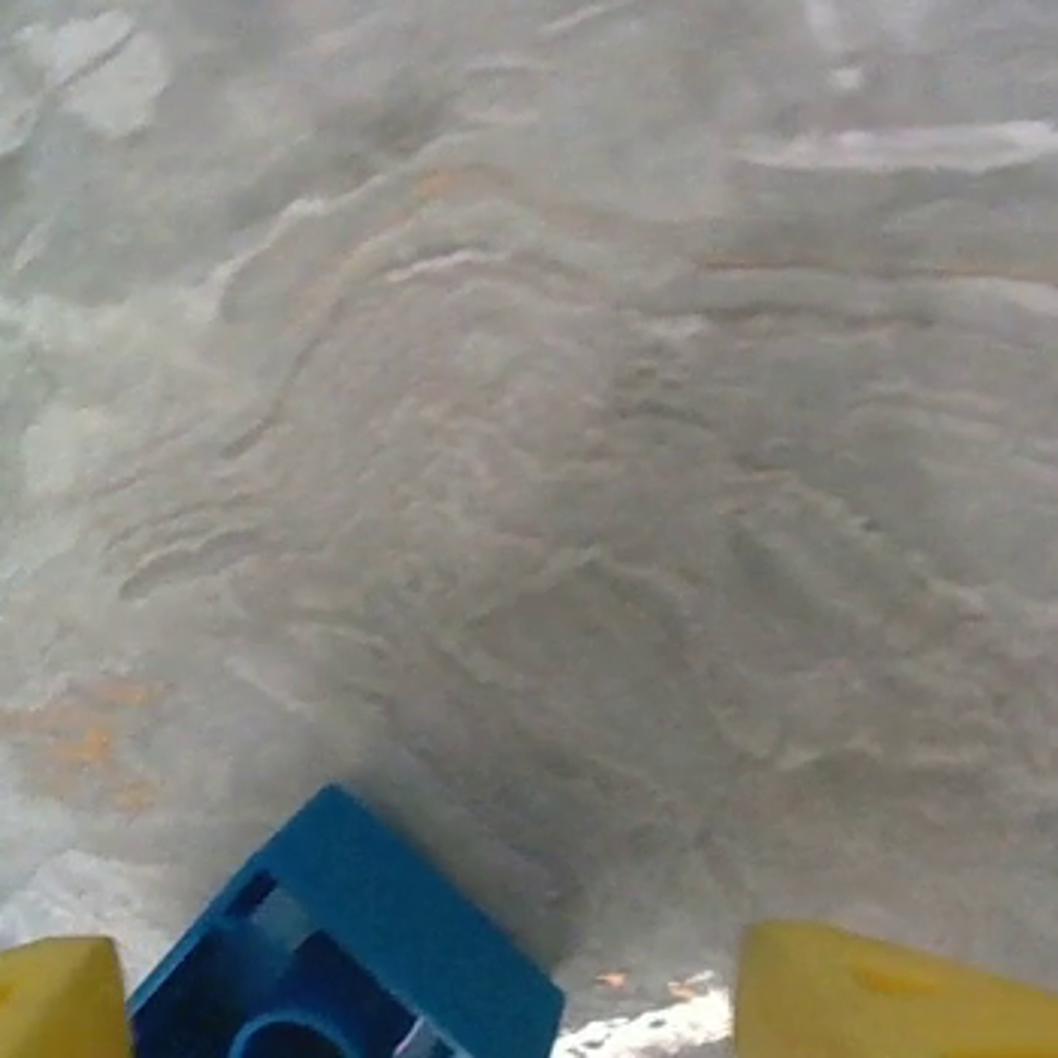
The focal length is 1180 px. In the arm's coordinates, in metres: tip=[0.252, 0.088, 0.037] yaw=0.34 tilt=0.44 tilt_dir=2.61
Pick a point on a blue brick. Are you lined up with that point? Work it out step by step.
Blue brick: at (343, 1035)
Where the gripper would land: (505, 864)
Offset right in the picture ≈ -0.011 m
Offset up in the picture ≈ -0.009 m
Picture right, in the arm's axes = (cos(yaw), sin(yaw)) = (cos(0.34), sin(0.34)) = (0.943, 0.333)
Picture up, in the arm's axes = (-sin(yaw), cos(yaw)) = (-0.333, 0.943)
Move = offset right · picture right + offset up · picture up = -0.011 · (0.943, 0.333) + (-0.009) · (-0.333, 0.943) = (-0.007, -0.012) m
New position = tip + move = (0.252, 0.088) + (-0.007, -0.012) = (0.245, 0.076) m
Distance to move = √((-0.007)² + (-0.012)²) = 0.014 m
Lined up (within 0.02 m)? 0.014 < 0.02, so yes
